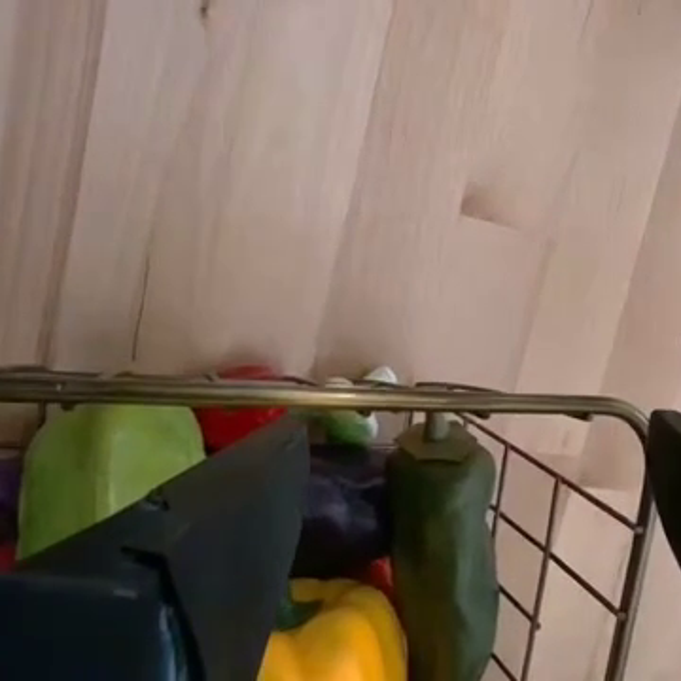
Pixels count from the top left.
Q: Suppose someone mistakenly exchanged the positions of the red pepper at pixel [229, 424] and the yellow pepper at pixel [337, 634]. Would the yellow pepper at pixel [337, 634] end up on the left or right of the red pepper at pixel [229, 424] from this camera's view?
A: left
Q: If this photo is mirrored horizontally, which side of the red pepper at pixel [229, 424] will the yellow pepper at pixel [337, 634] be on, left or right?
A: left
